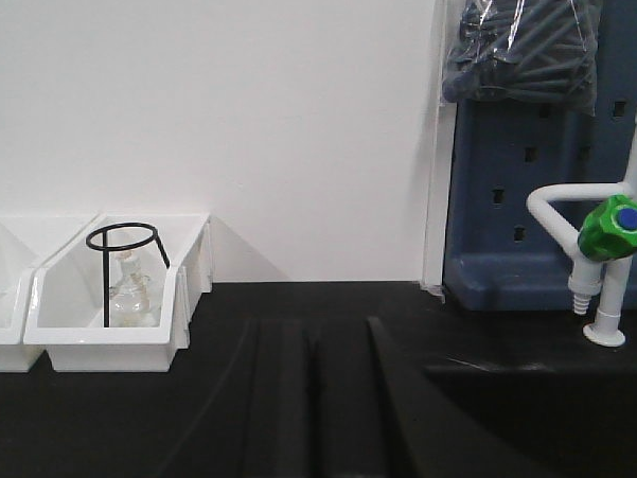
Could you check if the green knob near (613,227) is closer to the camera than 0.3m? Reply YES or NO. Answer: NO
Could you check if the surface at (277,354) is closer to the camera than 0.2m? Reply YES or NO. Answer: YES
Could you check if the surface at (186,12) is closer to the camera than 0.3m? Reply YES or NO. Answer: NO
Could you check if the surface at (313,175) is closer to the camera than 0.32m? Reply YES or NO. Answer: NO
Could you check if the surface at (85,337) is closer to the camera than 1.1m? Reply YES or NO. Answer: YES
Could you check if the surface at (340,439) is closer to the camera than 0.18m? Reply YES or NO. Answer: YES
